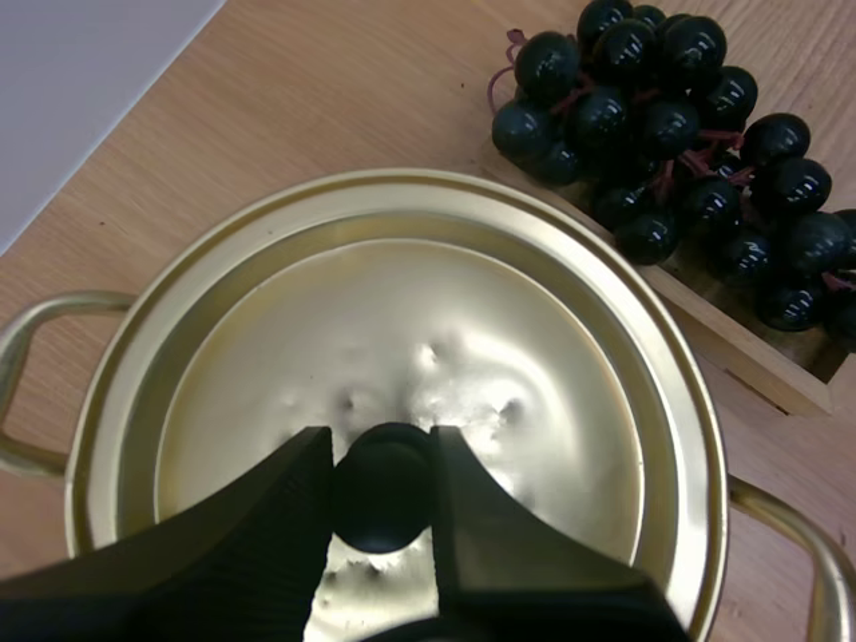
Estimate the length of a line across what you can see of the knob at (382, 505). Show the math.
Actual size ≈ 2.9 cm
Edge pixels: (382, 424), (382, 554)
Apparent size = 554 − 424 = 130 px
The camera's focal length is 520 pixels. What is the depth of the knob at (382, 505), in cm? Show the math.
Depth = focal length × actual size ÷ apparent size = 520 × 2.9 ÷ 130 = 11.6 cm
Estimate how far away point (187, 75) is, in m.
0.24
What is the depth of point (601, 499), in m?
0.14
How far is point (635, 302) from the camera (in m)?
0.14
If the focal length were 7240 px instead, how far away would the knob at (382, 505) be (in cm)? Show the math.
Depth = focal length × actual size ÷ apparent size = 7240 × 2.9 ÷ 130 = 161.5 cm
